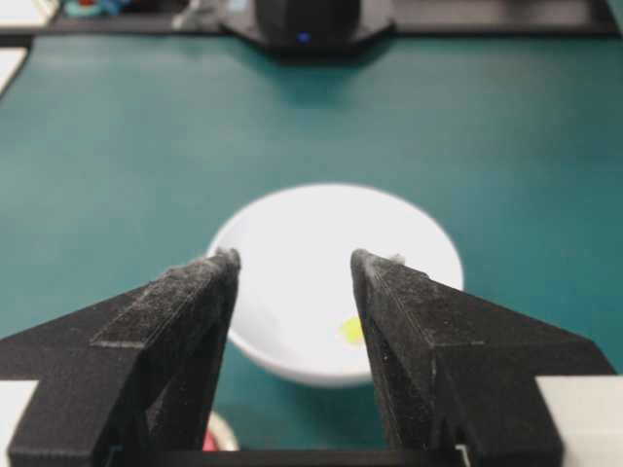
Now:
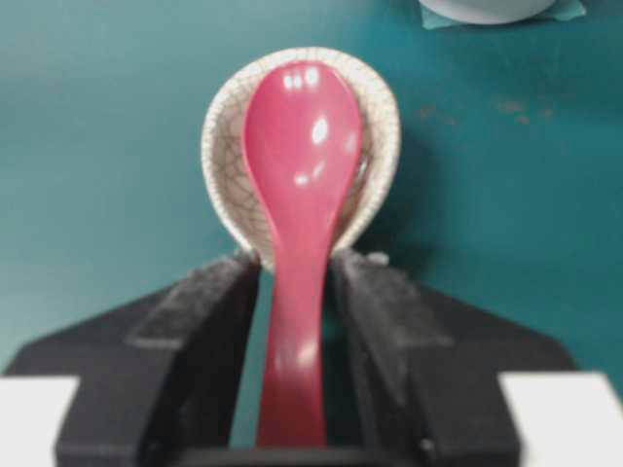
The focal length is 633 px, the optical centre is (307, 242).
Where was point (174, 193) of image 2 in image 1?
out of view
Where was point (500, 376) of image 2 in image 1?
on the gripper
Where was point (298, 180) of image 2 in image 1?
out of view
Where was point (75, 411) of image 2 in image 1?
on the gripper
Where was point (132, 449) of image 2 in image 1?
on the gripper
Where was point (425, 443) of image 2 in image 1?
on the gripper
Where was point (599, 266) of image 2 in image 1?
out of view
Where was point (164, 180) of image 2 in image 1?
out of view
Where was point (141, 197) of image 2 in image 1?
out of view
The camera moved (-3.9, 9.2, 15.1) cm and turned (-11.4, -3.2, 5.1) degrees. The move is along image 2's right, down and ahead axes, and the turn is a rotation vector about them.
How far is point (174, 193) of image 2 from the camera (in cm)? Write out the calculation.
Match in image 1: out of view, so can't triangulate
Depth ≈ 22.7 cm
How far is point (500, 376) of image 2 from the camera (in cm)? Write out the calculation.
Match in image 1: it moves with the camera, so can't triangulate
Depth ≈ 8.0 cm
